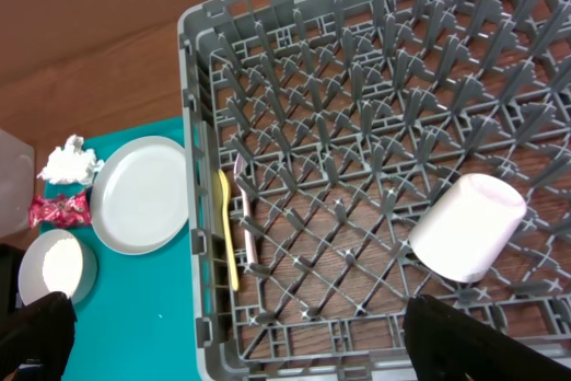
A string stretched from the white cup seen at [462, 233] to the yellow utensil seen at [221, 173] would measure 283 mm.
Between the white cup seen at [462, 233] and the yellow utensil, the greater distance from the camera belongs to the yellow utensil.
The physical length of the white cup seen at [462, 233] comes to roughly 101 mm.
